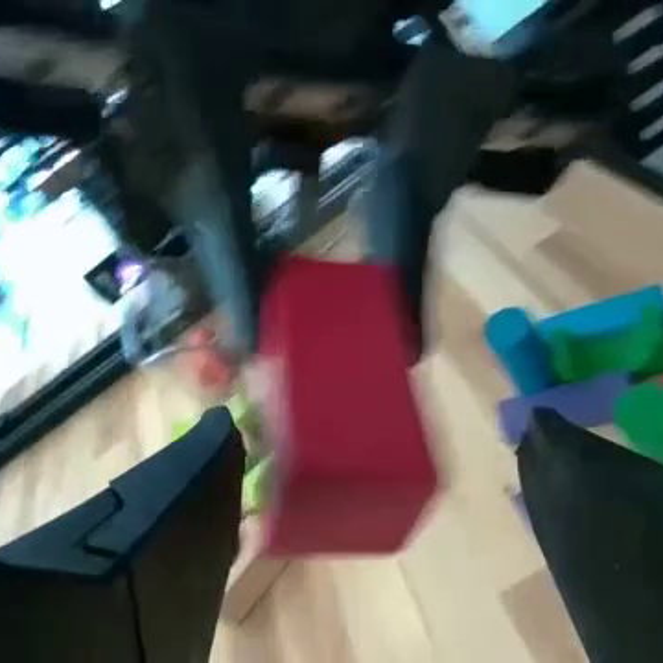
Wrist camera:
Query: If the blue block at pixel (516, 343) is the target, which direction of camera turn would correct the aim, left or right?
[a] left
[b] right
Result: [b] right
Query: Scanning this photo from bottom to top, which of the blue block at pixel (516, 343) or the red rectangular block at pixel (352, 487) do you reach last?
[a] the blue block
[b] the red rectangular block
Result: [a] the blue block
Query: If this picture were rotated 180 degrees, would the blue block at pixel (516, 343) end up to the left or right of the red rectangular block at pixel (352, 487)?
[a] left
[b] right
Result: [a] left
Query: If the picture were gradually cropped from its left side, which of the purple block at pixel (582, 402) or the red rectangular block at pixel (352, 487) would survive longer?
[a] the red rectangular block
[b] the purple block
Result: [b] the purple block
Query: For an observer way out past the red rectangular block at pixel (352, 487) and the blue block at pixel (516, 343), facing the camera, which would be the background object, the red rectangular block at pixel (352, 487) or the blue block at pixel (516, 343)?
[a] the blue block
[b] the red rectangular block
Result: [b] the red rectangular block
